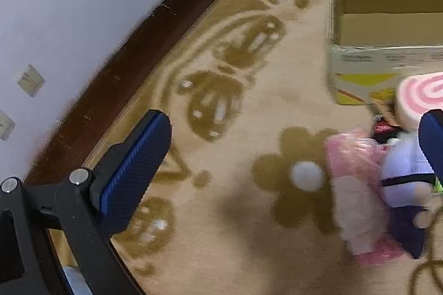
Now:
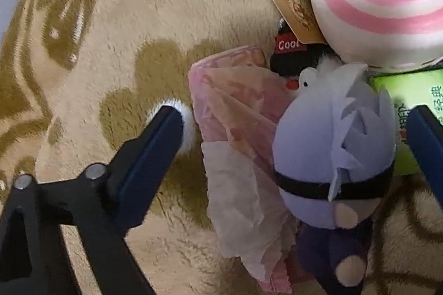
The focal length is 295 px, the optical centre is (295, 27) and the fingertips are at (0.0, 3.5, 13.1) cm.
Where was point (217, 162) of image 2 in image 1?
[345, 186]
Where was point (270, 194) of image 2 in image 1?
[374, 202]
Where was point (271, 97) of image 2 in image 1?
[376, 152]
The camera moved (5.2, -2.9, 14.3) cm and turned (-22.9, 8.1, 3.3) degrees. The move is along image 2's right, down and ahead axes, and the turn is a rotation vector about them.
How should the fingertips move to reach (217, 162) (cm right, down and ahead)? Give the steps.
In image 1: (345, 186)
Lens distortion: too large to triangulate
Depth by eye ≈ 13.2 cm
Right of the camera ≈ -3.8 cm
Down from the camera ≈ 6.7 cm
From the fingertips = (right, down, depth) − fingertips = (-3.8, 6.7, 13.2) − (0.0, 3.5, 13.1) = (-3.8, 3.2, 0.1) cm
If I closed now, would that point be between the fingertips? no
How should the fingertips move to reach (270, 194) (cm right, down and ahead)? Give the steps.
In image 1: (374, 202)
Lens distortion: too large to triangulate
Depth by eye ≈ 12.3 cm
Right of the camera ≈ -1.2 cm
Down from the camera ≈ 7.9 cm
From the fingertips = (right, down, depth) − fingertips = (-1.2, 7.9, 12.3) − (0.0, 3.5, 13.1) = (-1.2, 4.4, -0.8) cm
If I closed now, would that point be between the fingertips? no
